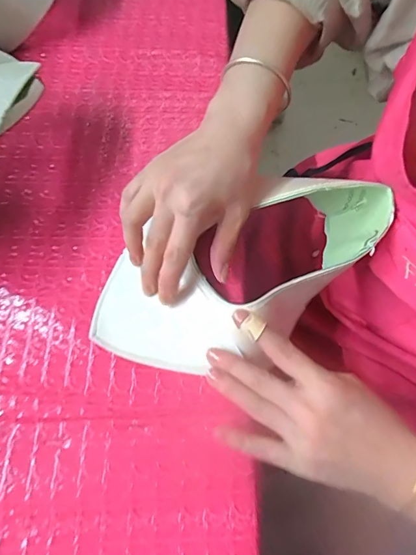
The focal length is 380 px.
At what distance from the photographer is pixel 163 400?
0.918 feet

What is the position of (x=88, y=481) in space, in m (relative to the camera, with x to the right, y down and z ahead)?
(-0.078, 0.134, 0.261)

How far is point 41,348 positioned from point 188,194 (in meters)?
0.161

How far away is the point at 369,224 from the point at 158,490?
9.79 inches

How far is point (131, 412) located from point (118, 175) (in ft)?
0.668

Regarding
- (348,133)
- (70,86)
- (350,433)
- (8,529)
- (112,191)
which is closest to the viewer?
(350,433)

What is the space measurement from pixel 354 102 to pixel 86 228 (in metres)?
1.281

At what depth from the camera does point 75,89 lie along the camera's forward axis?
0.386m

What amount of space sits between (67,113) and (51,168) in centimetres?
6.5

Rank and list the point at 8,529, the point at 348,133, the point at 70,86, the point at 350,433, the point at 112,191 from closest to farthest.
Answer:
the point at 350,433 → the point at 8,529 → the point at 112,191 → the point at 70,86 → the point at 348,133

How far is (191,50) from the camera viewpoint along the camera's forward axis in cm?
39.5

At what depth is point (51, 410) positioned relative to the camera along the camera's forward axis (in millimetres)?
280

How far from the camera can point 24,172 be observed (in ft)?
1.158

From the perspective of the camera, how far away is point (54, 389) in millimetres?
285

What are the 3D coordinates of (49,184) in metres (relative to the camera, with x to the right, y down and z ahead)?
(-0.137, -0.083, 0.348)

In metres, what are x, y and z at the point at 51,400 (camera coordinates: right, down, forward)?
(-0.109, 0.087, 0.282)

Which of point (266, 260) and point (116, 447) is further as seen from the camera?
point (266, 260)

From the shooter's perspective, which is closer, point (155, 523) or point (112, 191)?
point (155, 523)

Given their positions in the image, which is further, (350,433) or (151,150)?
(151,150)

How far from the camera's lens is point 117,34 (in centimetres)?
40.9

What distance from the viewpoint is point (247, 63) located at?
281mm

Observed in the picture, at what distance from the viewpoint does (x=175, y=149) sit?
0.898ft

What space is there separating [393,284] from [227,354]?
15.0 cm
